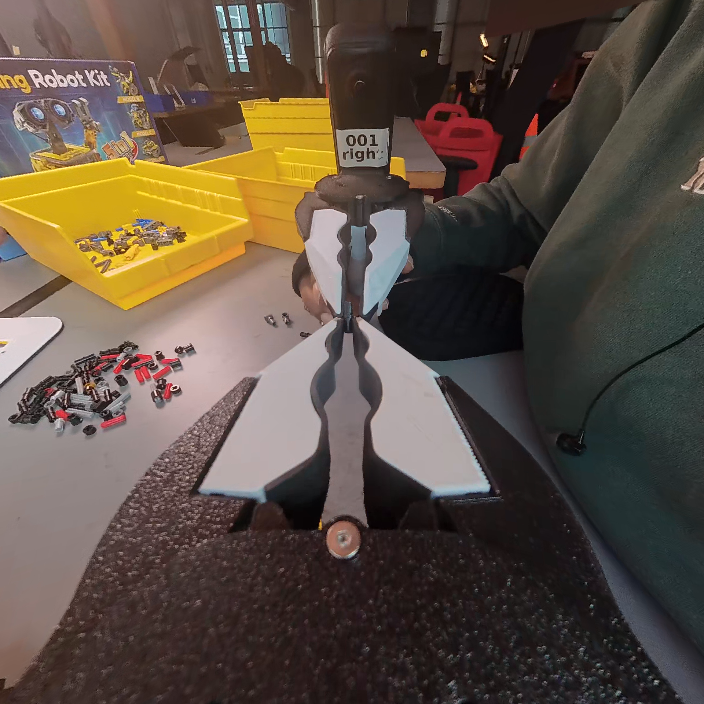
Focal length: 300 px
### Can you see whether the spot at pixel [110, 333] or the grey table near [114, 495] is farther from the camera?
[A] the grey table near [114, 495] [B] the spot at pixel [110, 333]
[B]

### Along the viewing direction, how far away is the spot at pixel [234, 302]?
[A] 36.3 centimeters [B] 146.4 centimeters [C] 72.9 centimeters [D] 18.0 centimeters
[A]

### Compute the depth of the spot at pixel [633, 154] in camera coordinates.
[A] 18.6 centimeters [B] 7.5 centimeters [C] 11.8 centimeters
[A]

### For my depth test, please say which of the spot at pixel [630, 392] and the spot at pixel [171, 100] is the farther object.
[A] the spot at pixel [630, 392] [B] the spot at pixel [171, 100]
[B]

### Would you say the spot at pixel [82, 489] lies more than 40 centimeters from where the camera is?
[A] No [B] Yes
[A]

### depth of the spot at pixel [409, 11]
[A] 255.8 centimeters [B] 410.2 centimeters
[B]

